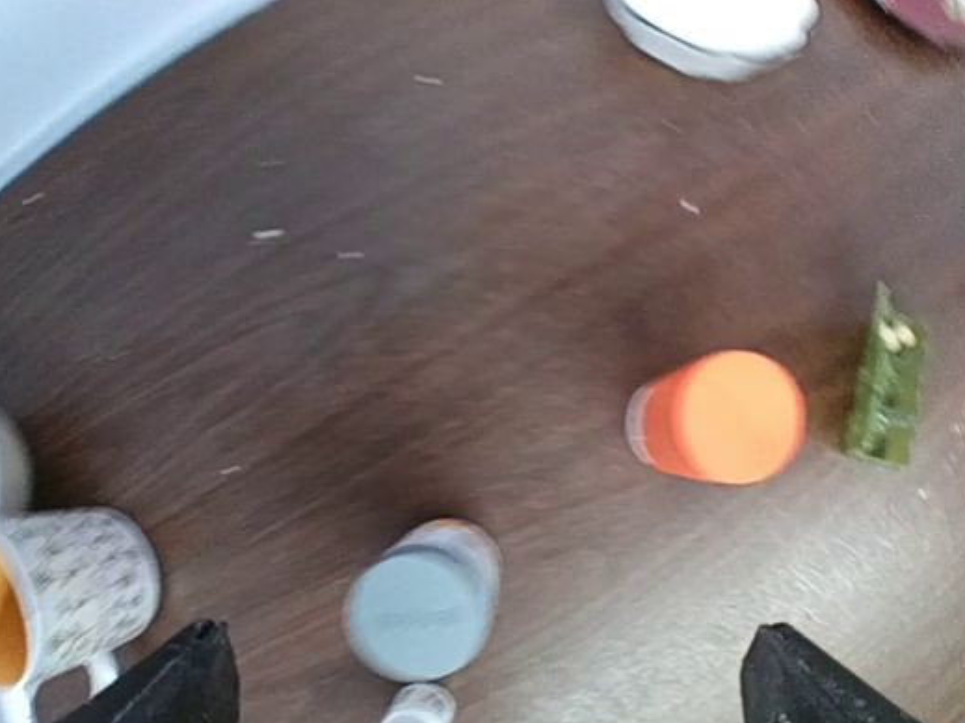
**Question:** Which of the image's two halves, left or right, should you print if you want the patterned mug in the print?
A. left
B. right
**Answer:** A.

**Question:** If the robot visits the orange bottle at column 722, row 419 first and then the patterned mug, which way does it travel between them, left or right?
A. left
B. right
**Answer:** A.

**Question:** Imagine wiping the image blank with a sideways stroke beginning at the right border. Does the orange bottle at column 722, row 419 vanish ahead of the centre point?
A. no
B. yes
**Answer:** B.

